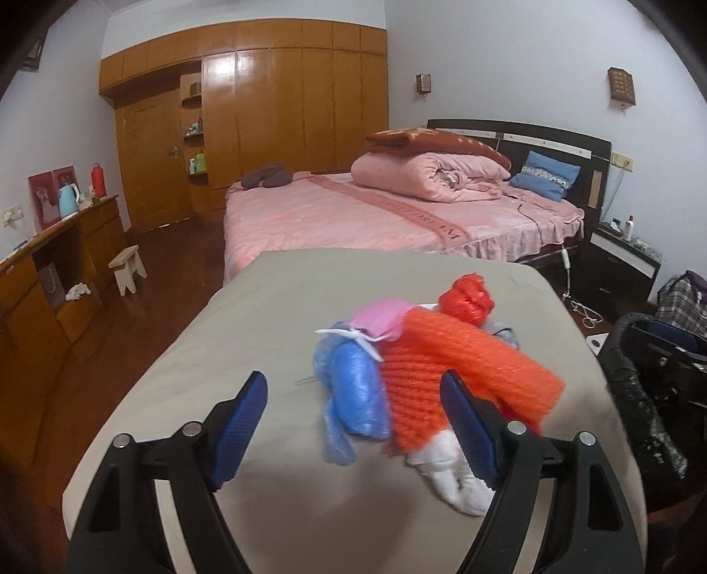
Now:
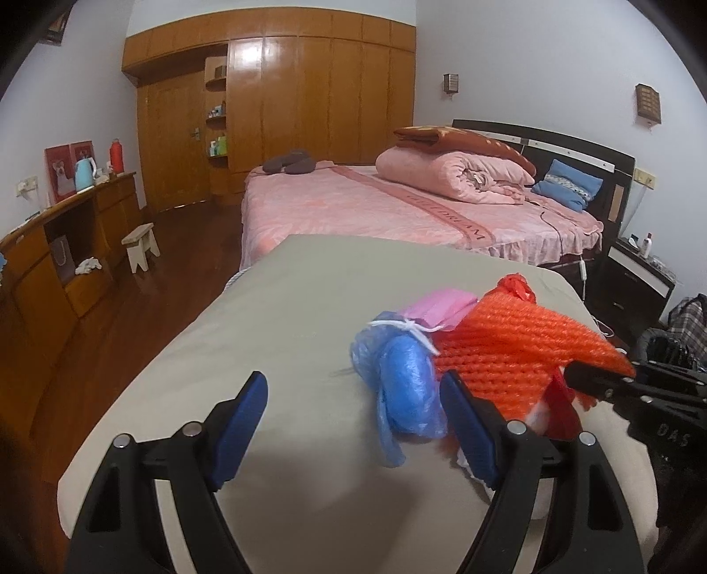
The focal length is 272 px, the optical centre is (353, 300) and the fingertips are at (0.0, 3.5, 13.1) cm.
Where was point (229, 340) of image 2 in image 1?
[205, 356]
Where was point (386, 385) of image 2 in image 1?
[335, 390]
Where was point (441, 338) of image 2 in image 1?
[386, 347]
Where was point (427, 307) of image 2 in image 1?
[371, 318]
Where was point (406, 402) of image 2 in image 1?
[351, 405]
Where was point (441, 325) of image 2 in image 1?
[385, 335]
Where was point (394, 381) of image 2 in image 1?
[341, 386]
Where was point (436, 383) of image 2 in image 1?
[381, 387]
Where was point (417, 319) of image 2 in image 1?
[362, 329]
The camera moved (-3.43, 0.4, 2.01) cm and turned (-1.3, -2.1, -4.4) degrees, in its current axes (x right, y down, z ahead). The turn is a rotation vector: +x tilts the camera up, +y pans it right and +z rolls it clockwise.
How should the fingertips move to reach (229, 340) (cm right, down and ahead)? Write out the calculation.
Match in image 1: (205, 356)
Lens distortion: too large to triangulate
Depth ≈ 26.5 cm
Right of the camera ≈ -13.2 cm
Down from the camera ≈ 4.2 cm
Offset = (right, down, depth) - fingertips = (-13.2, 4.2, 26.5) - (0.0, 3.5, 13.1) = (-13.2, 0.7, 13.4) cm
Between the fingers? no
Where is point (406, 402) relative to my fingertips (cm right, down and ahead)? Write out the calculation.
Match in image 1: (351, 405)
Lens distortion: too large to triangulate
Depth ≈ 16.5 cm
Right of the camera ≈ 3.5 cm
Down from the camera ≈ 6.6 cm
Offset = (right, down, depth) - fingertips = (3.5, 6.6, 16.5) - (0.0, 3.5, 13.1) = (3.5, 3.1, 3.4) cm
Between the fingers? no
